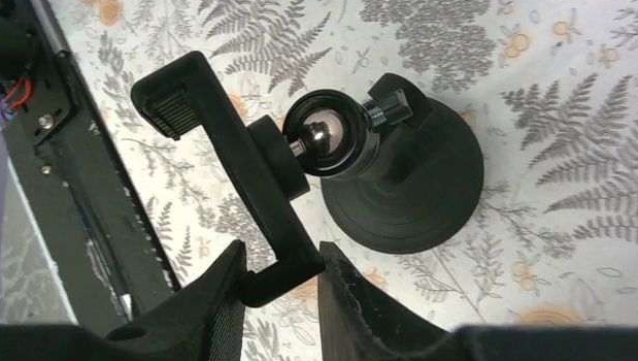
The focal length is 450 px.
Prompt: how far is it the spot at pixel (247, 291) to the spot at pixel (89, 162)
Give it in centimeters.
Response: ~37.3 cm

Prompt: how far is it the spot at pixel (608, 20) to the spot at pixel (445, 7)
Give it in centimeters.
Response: ~9.9 cm

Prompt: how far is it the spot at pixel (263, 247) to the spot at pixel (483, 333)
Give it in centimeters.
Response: ~33.5 cm

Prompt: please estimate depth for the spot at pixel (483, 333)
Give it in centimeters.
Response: ~3.5 cm

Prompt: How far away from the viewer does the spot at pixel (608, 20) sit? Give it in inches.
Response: ~11.6 in

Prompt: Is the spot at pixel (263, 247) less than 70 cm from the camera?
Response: Yes

